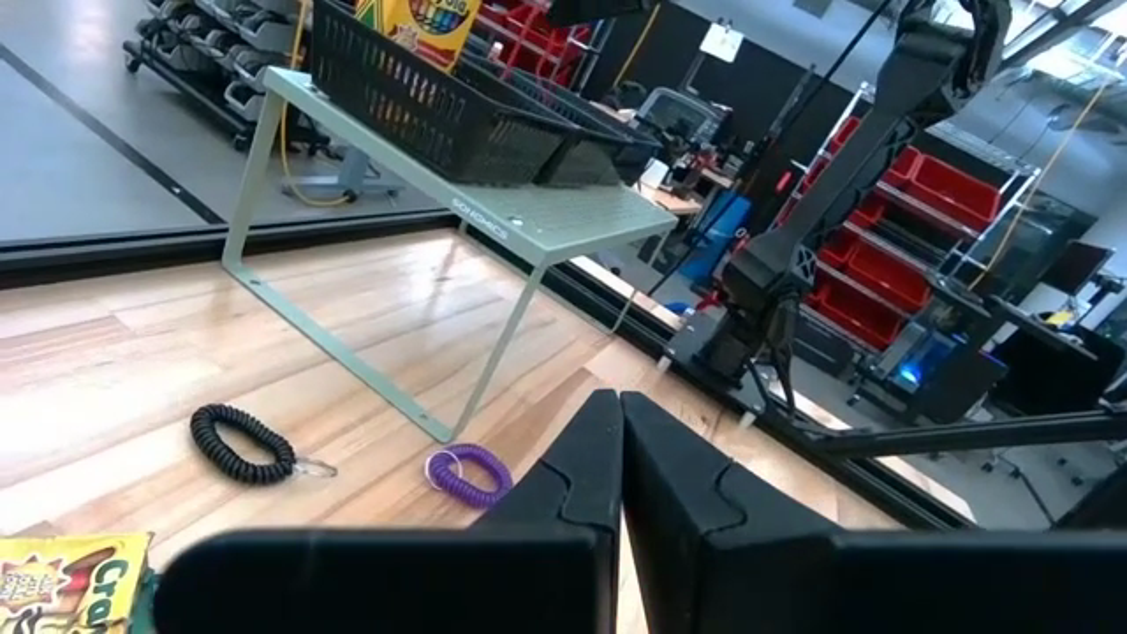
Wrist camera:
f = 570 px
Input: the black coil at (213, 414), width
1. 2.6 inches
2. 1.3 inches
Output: 2. 1.3 inches
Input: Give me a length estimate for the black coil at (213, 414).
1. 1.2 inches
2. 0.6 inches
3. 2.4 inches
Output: 3. 2.4 inches
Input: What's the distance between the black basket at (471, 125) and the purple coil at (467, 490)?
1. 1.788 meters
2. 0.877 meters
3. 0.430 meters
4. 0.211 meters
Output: 4. 0.211 meters
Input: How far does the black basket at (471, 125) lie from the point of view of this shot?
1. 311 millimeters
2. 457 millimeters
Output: 1. 311 millimeters
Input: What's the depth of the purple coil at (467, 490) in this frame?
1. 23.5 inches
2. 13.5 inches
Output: 2. 13.5 inches
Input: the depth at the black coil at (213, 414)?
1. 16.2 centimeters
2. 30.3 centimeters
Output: 2. 30.3 centimeters
